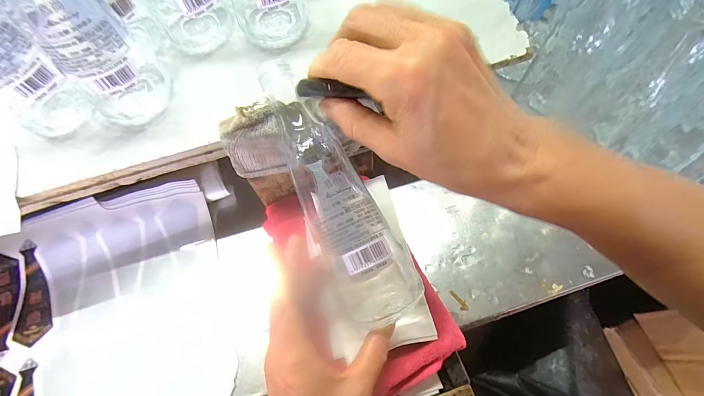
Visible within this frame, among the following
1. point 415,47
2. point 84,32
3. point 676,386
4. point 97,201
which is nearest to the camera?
point 415,47

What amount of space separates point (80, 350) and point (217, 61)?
0.31 metres

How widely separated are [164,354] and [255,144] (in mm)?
231

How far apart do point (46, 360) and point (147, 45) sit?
322 mm

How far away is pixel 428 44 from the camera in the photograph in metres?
0.15

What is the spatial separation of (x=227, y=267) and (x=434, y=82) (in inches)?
11.94

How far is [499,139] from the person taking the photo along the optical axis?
166 mm

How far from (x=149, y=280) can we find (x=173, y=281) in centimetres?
2.5

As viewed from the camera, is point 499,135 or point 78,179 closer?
point 499,135

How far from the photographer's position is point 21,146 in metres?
0.31

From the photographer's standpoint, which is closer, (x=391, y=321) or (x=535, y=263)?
(x=391, y=321)

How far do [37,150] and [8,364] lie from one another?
213mm

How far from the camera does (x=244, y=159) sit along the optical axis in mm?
283

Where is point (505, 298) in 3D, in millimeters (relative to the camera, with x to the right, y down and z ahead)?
(151, 99, 341)

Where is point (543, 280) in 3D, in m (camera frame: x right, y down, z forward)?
(0.191, 0.082, 0.346)

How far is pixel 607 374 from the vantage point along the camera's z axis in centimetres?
43.1

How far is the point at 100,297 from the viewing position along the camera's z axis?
0.36 metres

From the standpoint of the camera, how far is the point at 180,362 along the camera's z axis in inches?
13.17

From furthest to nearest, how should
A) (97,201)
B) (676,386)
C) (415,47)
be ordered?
1. (676,386)
2. (97,201)
3. (415,47)

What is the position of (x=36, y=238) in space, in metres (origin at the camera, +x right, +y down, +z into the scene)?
(-0.343, 0.043, 0.376)

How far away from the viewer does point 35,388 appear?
0.32 metres

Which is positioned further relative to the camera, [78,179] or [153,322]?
[153,322]

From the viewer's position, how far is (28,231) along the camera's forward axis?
1.241 ft
